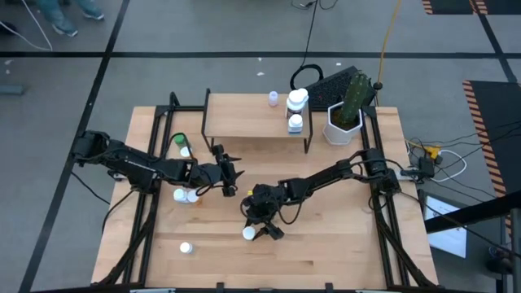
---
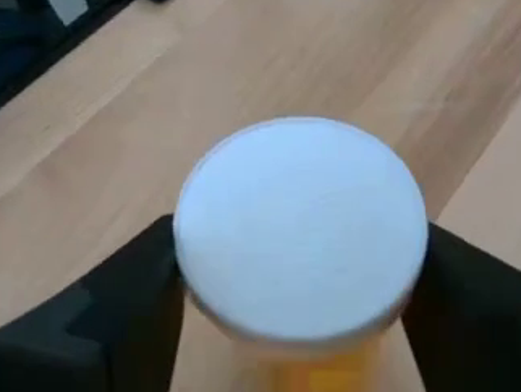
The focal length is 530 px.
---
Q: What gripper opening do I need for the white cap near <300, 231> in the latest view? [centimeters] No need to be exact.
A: The physical width of the white cap near <300, 231> in the latest view comes out to 4 cm.
